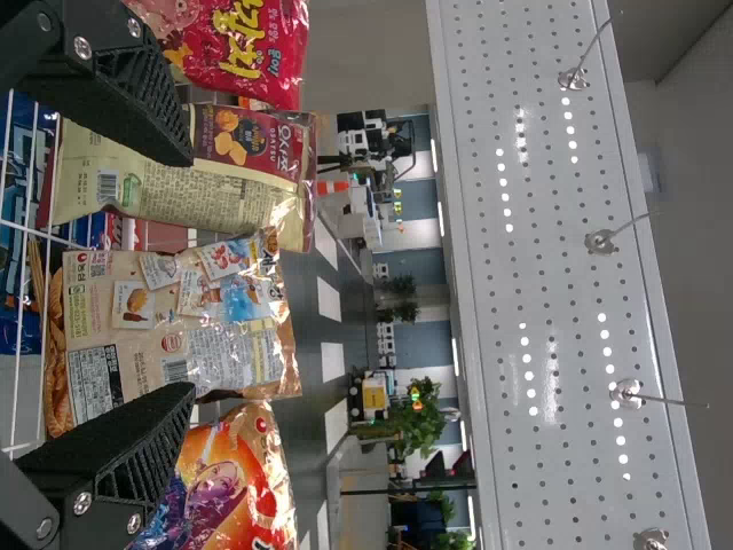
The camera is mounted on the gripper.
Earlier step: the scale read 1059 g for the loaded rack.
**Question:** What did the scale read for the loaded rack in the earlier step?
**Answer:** The scale read 1059 g.

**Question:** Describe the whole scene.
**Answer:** The view is turned on its side and shows a black two-fingered gripper in front of several shiny snack bags on a white wire rack. A grey perforated panel with metal hooks runs along the other side. Behind them is an indoor space with a dark floor with white markings, green plants and an orange traffic cone.

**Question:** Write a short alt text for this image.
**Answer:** A robot gripper reaches toward packaged snacks on a rack in a sideways indoor view.

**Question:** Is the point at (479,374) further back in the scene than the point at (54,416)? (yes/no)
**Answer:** Yes

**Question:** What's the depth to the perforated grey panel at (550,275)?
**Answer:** 0.430 m

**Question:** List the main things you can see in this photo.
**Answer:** snack bags, black gripper fingers, white wire rack, perforated panel with metal hooks, plants, traffic cone

